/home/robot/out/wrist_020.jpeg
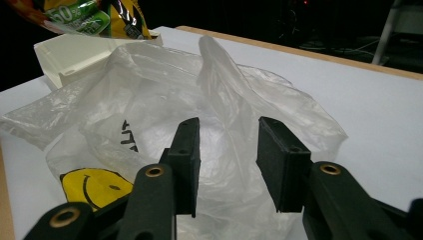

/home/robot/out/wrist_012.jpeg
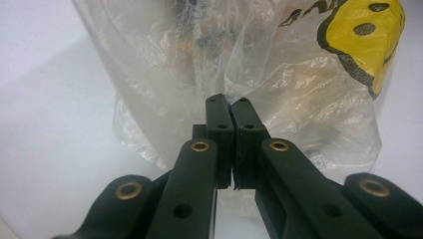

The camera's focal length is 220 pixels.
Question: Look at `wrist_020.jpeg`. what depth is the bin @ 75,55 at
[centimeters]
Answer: Maybe 57.7 centimetres.

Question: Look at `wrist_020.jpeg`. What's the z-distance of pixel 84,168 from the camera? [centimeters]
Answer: I'd estimate 22.8 centimetres.

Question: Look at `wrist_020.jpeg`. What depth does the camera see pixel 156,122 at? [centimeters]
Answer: About 31.3 centimetres.

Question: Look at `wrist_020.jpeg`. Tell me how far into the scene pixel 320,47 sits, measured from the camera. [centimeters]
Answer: Its depth is about 178.5 centimetres.

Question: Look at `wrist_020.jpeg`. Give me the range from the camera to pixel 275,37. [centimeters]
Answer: Depth: 170.2 centimetres.

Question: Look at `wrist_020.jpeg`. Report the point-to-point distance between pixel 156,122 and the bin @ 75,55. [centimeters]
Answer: ~42.6 centimetres

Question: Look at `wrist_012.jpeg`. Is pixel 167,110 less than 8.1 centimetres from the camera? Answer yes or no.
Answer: no

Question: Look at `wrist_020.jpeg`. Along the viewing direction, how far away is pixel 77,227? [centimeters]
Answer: Close to 5.0 centimetres.

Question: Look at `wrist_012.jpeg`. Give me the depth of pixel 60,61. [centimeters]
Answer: Estimated at 21.0 centimetres.

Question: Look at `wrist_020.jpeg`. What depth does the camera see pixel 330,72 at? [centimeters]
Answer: The camera is 37.1 centimetres from pixel 330,72.

